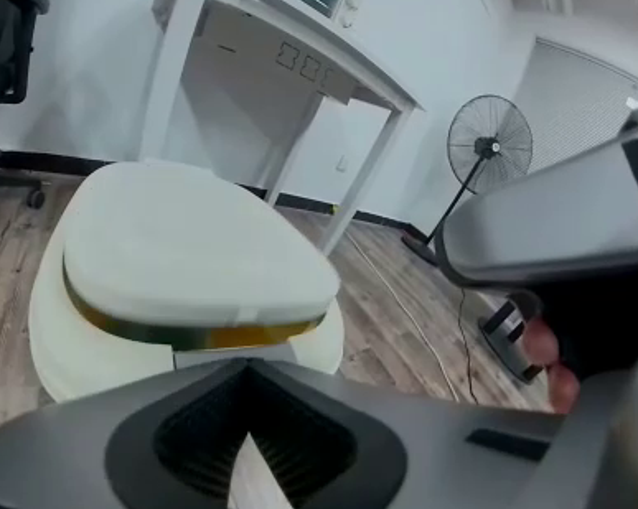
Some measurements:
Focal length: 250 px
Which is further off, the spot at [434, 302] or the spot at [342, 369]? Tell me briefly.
It's the spot at [434, 302].

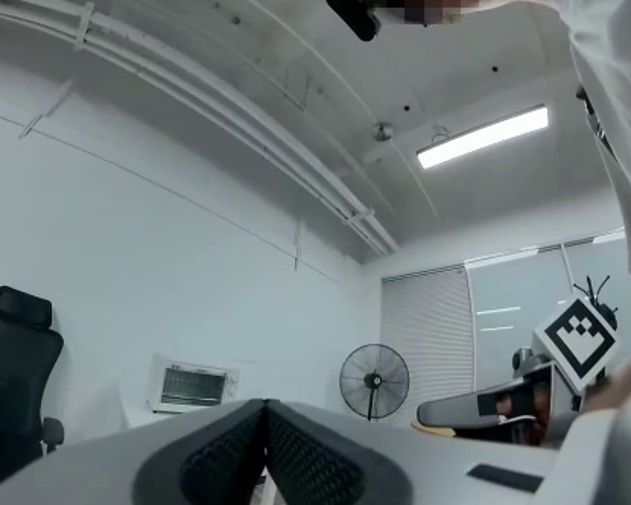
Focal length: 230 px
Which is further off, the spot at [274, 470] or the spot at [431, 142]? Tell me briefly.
It's the spot at [431, 142].

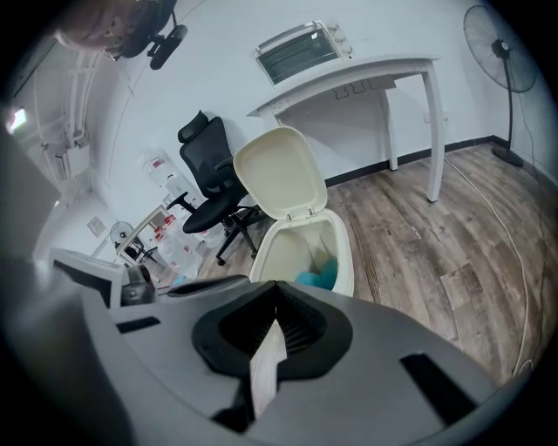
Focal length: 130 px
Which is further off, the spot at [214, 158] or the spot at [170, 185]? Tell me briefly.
It's the spot at [170, 185].

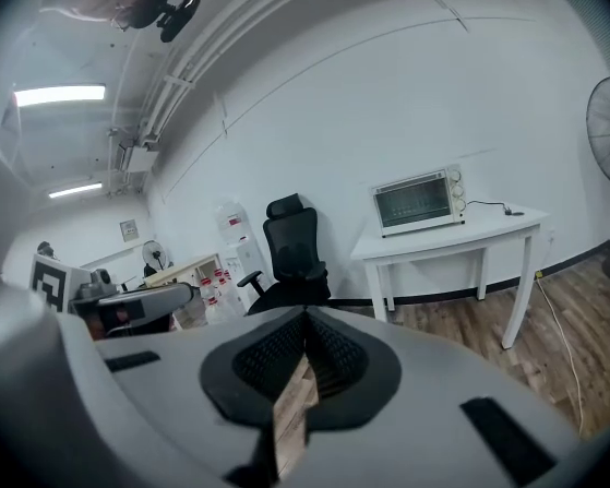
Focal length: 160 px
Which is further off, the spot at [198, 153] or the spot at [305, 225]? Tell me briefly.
It's the spot at [198, 153].

